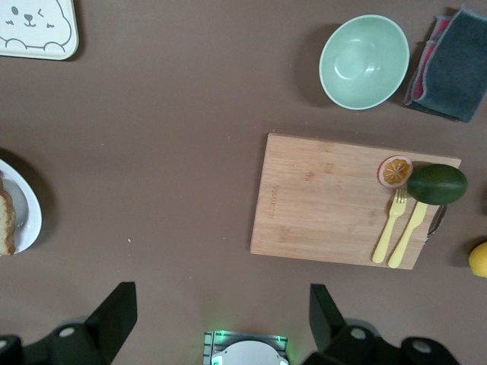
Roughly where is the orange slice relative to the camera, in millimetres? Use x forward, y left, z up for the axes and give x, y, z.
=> (494, -252, 21)
